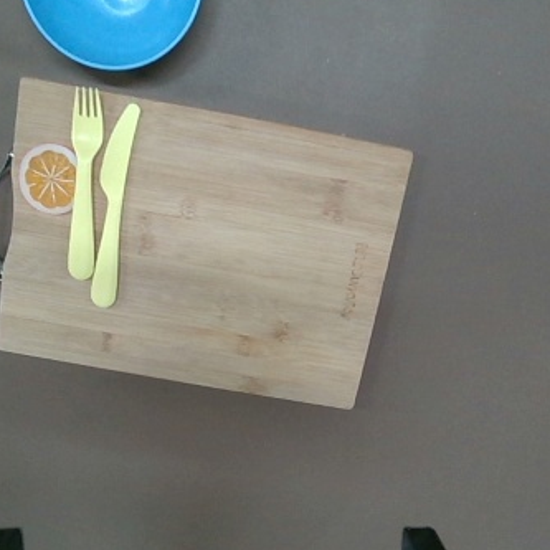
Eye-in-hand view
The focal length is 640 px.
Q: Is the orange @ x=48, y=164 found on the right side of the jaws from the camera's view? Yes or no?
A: no
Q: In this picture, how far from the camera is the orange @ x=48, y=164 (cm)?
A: Somewhere near 52.2 cm.
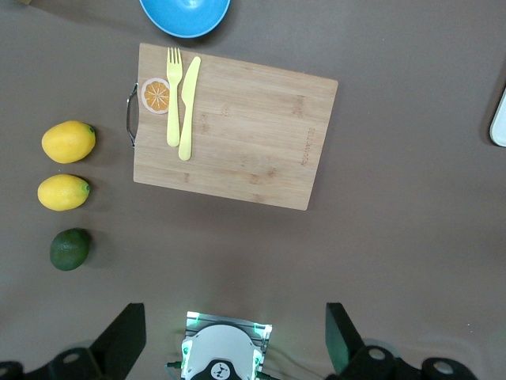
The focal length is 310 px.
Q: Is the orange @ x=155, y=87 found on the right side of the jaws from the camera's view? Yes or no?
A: no
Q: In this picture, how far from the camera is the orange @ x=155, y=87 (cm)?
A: Somewhere near 49.9 cm.
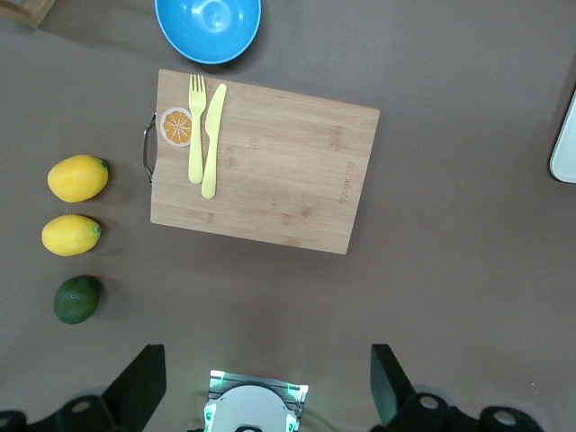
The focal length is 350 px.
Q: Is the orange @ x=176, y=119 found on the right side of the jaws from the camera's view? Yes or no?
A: no
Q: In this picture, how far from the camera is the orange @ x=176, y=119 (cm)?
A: Somewhere near 51.0 cm.
